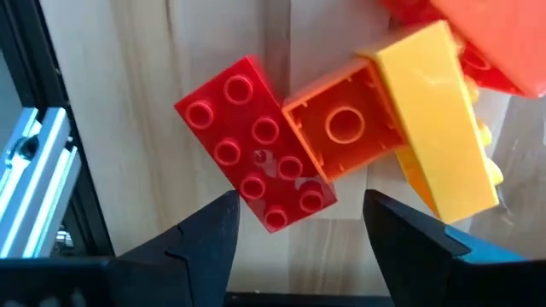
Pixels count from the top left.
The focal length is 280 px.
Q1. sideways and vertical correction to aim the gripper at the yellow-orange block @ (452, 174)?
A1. right: 4.2 cm, then up: 2.1 cm

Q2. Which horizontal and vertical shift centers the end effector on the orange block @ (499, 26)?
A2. right: 4.9 cm, then up: 6.2 cm

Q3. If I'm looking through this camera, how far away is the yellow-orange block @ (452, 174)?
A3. 8.3 cm

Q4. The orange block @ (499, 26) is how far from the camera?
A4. 7.4 cm

